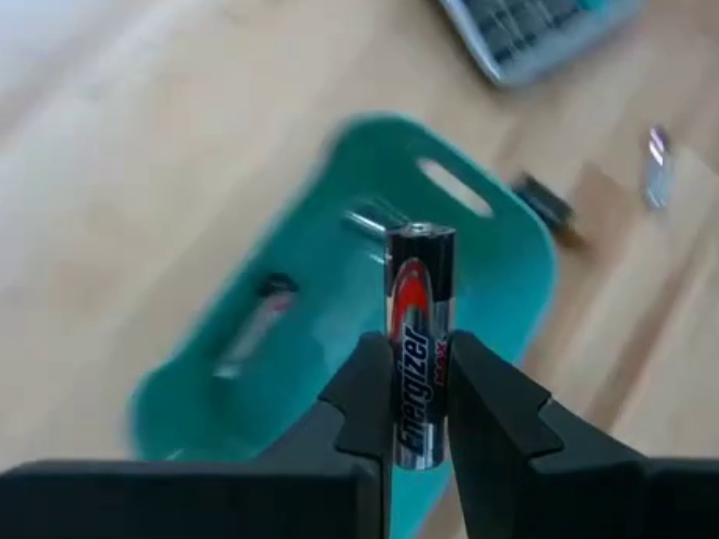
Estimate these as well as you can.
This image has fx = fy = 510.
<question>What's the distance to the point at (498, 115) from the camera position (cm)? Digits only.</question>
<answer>27.3</answer>
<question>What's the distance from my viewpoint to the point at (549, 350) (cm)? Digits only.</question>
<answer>25.7</answer>
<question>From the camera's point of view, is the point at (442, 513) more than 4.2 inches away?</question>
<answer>yep</answer>
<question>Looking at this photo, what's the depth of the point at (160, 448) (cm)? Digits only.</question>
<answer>19.0</answer>
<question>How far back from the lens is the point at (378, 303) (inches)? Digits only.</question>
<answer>9.6</answer>
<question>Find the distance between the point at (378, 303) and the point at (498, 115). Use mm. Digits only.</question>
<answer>124</answer>
